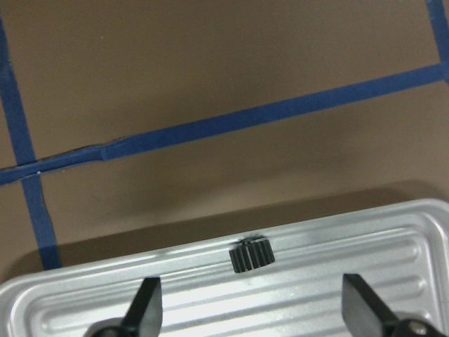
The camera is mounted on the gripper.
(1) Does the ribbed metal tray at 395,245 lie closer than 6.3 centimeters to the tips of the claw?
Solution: No
